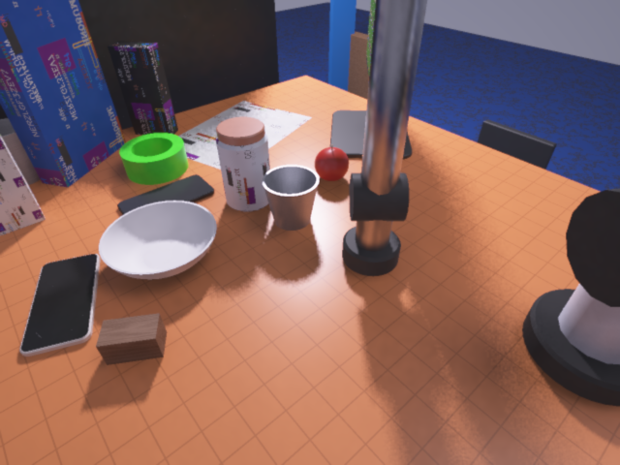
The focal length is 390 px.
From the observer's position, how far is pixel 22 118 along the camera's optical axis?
64.9cm

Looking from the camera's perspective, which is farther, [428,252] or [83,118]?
[83,118]

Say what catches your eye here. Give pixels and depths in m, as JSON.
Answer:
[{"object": "bowl", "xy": [158, 239], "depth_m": 0.609}, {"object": "jar", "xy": [243, 162], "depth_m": 0.602}, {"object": "phone", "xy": [62, 305], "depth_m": 0.506}]

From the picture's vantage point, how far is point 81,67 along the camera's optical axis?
71.4 cm

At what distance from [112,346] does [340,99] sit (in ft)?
2.728

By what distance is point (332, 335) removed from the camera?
47.8 cm

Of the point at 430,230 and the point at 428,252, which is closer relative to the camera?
the point at 428,252

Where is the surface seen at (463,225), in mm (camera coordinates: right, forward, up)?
(248, 638, 12)

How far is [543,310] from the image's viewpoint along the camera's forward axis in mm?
462

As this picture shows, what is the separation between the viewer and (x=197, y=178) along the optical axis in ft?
2.411

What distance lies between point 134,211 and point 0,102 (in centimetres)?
29.7

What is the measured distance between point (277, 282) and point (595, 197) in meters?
0.371

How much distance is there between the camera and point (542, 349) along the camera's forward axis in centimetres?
43.1

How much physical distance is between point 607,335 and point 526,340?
8.5 cm

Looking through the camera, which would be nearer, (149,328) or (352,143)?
(149,328)

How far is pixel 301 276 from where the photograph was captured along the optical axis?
0.553 meters

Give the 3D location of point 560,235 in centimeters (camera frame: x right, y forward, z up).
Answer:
(39.1, 61.7, -0.5)

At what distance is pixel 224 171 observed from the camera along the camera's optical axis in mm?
627
